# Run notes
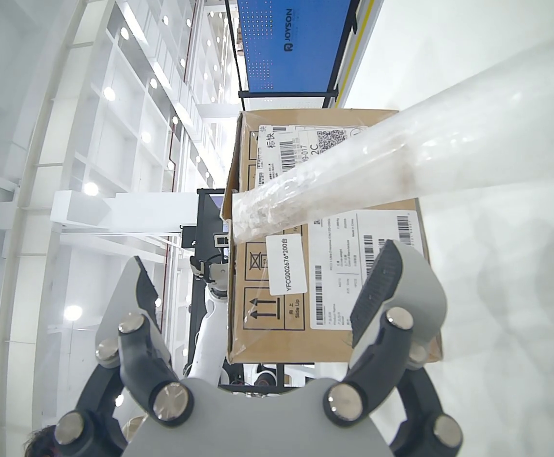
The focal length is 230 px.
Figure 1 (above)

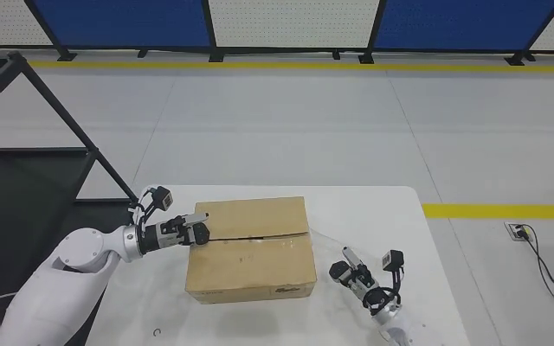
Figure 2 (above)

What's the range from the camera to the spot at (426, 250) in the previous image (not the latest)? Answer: 196 millimetres
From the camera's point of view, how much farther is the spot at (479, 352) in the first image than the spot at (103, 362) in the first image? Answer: 75 millimetres
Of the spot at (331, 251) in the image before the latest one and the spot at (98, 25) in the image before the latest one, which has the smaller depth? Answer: the spot at (331, 251) in the image before the latest one
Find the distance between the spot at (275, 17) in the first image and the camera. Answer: 1853 millimetres
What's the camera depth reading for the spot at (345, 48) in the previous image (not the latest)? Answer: 2160 millimetres
